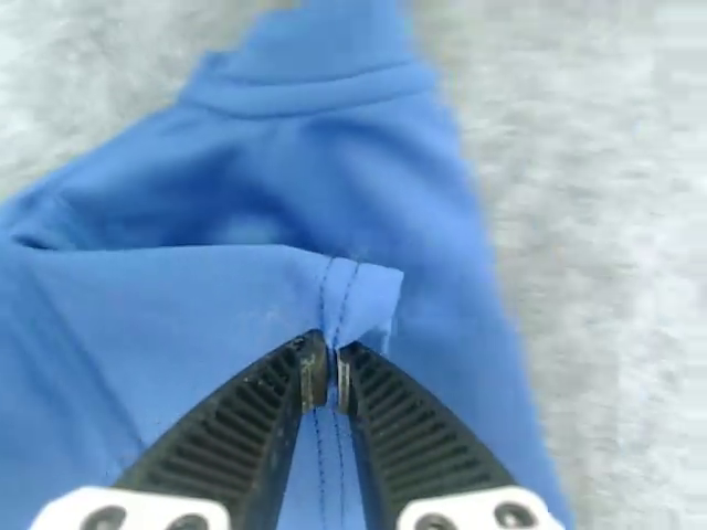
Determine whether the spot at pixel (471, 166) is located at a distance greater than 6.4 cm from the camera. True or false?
True.

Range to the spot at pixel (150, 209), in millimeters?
Estimated at 134 mm.

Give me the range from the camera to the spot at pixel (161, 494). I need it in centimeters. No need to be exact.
Depth: 8 cm.

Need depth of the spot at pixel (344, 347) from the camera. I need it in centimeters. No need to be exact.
Around 13 cm.

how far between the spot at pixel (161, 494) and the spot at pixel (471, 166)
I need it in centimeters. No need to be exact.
They're about 12 cm apart.

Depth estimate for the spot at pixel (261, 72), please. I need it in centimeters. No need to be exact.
Somewhere near 13 cm.

